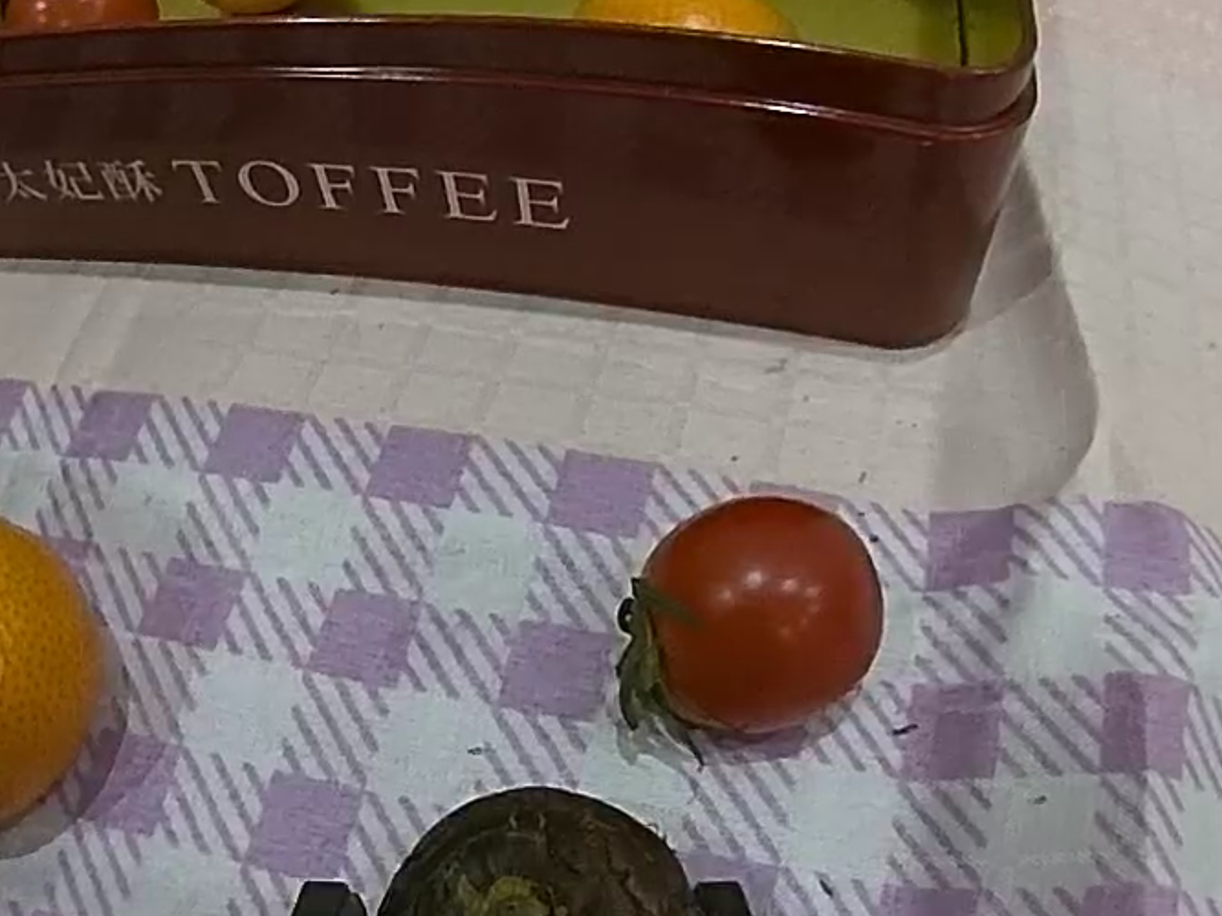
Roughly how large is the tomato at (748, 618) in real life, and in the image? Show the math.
Real size ≈ 3.0 cm
Opposite edges: (620, 618), (883, 618)
Apparent size = 883 − 620 = 263 px
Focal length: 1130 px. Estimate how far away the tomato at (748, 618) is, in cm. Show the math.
Distance = focal length × real size ÷ apparent size = 1130 × 3.0 ÷ 263 = 12.9 cm
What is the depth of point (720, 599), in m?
0.121
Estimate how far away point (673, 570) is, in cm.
12.4
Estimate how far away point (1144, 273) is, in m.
0.161
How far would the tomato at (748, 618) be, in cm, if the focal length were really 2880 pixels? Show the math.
Distance = focal length × real size ÷ apparent size = 2880 × 3.0 ÷ 263 = 32.9 cm
